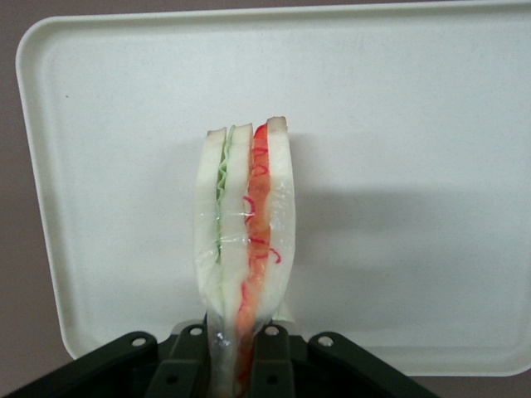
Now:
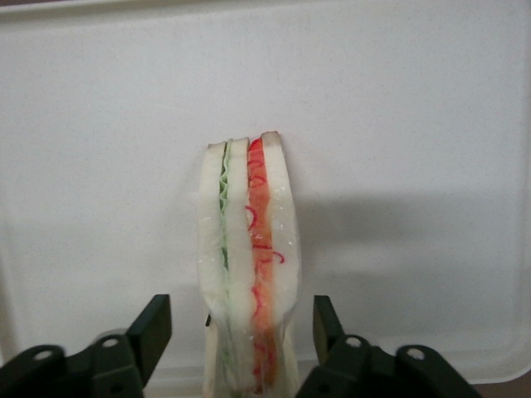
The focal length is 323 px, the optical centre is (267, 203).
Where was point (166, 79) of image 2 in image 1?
[227, 87]
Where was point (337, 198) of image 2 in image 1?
[373, 204]
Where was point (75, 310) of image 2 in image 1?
[128, 289]
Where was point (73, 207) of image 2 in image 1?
[133, 198]
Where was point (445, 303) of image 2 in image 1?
[461, 303]
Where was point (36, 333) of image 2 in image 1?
[92, 307]
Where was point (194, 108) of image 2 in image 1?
[251, 115]
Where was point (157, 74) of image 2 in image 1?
[219, 82]
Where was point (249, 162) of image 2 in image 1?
moved
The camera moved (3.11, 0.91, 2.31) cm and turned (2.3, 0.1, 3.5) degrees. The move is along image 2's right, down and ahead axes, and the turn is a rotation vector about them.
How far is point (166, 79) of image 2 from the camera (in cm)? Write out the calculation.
Match in image 1: (227, 87)
Lens distortion: small
Corrected for the turn = (227, 87) rotated by (-2.3, -0.1, -3.5) degrees = (220, 104)
Parallax in x = 220 − 166 = 54 px
Pixels from centre = 220 − 267 = -47 px
Depth = (focal length × move right − pixels from centre × move ahead) ÷ parallax = (323 × 3.11 − (-47) × 2.31) ÷ 54 = (1004.53 − (-108.57)) ÷ 54 = 1113.1 ÷ 54 = 20.6 cm
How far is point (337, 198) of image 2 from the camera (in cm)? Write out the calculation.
Match in image 1: (373, 204)
Lens distortion: small
Corrected for the turn = (373, 204) rotated by (-2.3, -0.1, -3.5) degrees = (373, 211)
Parallax in x = 373 − 337 = 36 px
Pixels from centre = 373 − 267 = 106 px
Depth = (focal length × move right − pixels from centre × move ahead) ÷ parallax = (323 × 3.11 − 106 × 2.31) ÷ 36 = (1004.53 − 244.86) ÷ 36 = 759.67 ÷ 36 = 21.1 cm
